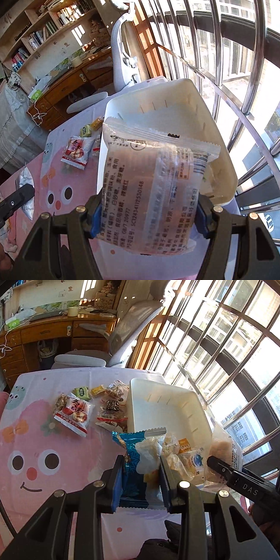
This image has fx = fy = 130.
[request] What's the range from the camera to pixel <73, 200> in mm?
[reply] 337 mm
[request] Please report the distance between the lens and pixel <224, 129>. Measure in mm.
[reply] 390 mm
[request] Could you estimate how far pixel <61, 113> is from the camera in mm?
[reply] 1259 mm
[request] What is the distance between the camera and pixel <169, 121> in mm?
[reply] 363 mm
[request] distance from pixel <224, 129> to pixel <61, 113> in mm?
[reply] 1480 mm
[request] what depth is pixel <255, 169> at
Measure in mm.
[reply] 230 mm
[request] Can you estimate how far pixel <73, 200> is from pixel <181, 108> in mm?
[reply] 435 mm
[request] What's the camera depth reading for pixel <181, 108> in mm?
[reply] 374 mm
